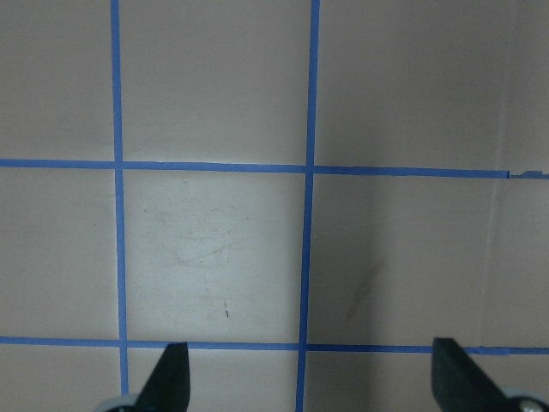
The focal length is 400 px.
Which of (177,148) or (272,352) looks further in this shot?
(272,352)

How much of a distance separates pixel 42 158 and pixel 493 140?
56.3 cm

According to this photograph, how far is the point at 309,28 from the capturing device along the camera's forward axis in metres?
0.475

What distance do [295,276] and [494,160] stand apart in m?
0.292

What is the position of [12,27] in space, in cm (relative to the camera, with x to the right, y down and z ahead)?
(-31.4, -21.4, 46.9)

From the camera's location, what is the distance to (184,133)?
1.613 ft

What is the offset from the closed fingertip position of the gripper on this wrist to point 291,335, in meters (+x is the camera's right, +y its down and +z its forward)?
(0.007, 0.114, 0.373)

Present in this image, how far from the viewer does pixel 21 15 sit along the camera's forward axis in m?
0.467

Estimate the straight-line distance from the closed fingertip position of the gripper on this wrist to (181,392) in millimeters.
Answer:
52

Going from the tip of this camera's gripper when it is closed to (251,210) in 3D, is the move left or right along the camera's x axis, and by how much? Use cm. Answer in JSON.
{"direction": "left", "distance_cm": 4.4}

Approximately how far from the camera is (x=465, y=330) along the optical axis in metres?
0.536

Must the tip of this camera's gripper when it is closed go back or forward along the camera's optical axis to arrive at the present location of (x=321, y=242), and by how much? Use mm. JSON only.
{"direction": "forward", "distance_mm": 355}

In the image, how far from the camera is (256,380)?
0.543 metres

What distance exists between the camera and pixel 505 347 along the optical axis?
0.541 meters

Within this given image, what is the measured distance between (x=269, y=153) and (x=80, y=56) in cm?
25.4

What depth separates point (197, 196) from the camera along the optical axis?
504 mm

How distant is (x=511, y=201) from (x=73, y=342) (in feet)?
1.981

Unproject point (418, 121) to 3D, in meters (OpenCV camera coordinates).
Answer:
(0.175, -0.107, 0.493)

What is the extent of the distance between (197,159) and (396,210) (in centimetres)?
26.1

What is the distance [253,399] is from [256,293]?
0.153 metres

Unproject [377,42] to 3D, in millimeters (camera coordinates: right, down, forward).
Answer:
(120, -198, 478)

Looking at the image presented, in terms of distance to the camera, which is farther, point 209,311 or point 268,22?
point 209,311

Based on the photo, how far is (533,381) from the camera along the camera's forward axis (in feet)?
1.802

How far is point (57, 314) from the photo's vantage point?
52.5 cm
